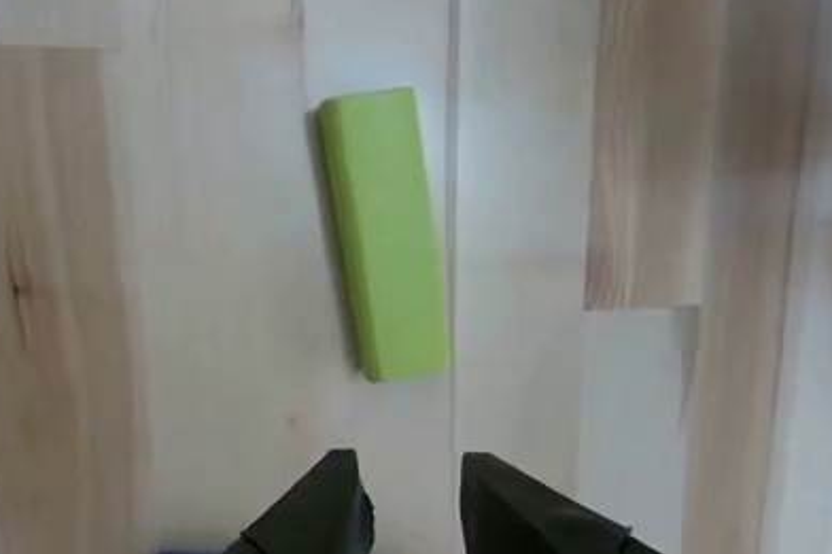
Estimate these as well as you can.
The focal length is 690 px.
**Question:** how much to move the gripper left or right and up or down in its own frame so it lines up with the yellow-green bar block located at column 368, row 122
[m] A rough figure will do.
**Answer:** 0.01 left, 0.05 up

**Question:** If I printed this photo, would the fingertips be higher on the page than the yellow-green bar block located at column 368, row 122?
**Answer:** no

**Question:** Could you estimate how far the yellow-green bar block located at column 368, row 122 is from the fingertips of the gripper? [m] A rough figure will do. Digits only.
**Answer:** 0.10

